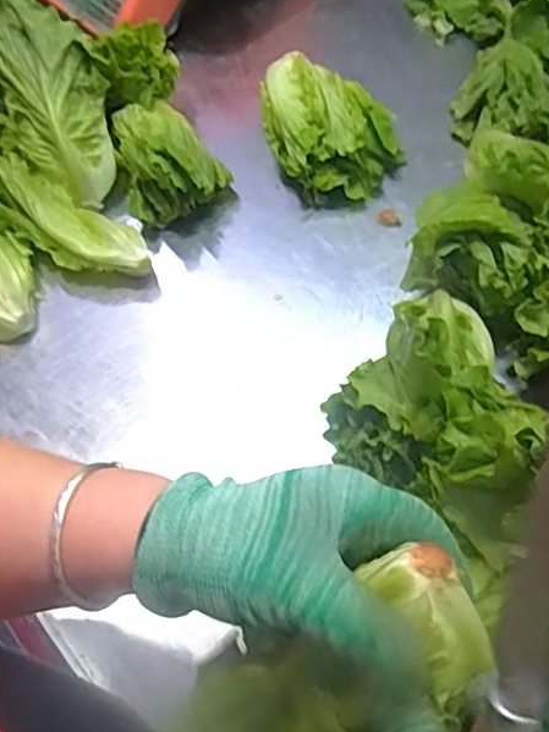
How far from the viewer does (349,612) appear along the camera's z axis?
0.727 ft

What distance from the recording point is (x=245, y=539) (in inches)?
9.68

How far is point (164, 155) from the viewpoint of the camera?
0.619 m

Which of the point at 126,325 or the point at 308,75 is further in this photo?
the point at 308,75

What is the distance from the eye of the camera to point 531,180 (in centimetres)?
50.7

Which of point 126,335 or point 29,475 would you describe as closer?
point 29,475

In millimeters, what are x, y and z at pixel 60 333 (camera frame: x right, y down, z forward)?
(-184, -27, 606)

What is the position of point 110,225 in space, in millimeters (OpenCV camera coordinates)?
(-143, -123, 620)

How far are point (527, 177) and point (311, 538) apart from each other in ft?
1.229

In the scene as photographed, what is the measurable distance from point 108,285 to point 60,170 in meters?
0.112

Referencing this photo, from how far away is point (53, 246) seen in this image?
61.5cm

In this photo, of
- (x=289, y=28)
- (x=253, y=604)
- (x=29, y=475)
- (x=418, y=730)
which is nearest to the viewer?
(x=418, y=730)

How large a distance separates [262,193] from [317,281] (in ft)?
0.420

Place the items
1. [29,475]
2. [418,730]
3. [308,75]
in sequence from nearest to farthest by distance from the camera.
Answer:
[418,730], [29,475], [308,75]

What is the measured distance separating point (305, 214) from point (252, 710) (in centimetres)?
48.0

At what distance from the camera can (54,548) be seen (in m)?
0.277

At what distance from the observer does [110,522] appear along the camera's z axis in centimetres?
27.3

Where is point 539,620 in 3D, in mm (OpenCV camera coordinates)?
(75, 72, 187)

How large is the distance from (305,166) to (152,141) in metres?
0.138

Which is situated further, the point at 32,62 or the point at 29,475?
the point at 32,62

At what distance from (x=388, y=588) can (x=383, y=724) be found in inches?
1.76

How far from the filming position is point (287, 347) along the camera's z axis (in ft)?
1.919

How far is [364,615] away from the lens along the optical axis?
0.719 ft
